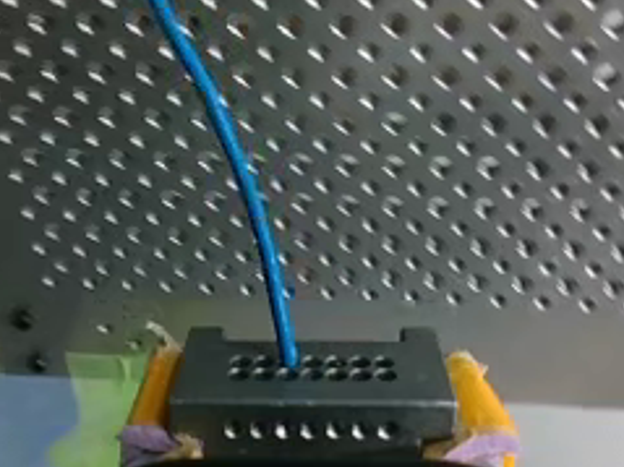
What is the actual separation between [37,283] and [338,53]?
195 millimetres

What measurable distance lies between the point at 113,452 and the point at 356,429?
1.157 ft

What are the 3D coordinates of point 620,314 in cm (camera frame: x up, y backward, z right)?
(-3.8, -36.6, 14.3)

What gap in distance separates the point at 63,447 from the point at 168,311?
0.360 feet

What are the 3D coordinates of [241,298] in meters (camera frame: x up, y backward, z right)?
(-0.032, -0.385, -0.035)

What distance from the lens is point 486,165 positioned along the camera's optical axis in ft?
1.096

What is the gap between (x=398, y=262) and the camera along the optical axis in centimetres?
36.2

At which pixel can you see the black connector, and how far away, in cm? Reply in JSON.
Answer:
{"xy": [314, 400], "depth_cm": 10.9}

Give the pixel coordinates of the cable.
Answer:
(231,136)

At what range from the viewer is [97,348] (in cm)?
41.4

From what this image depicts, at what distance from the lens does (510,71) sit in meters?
0.307

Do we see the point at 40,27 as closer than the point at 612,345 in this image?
Yes

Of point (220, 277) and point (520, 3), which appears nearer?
point (520, 3)

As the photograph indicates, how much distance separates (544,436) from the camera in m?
0.416

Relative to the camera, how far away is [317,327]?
1.283 ft

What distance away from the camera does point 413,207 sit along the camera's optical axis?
345 mm

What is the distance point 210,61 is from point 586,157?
157 millimetres

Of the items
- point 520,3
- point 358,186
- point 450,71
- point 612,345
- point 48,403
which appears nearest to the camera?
point 520,3

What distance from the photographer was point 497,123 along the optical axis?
32.3 cm
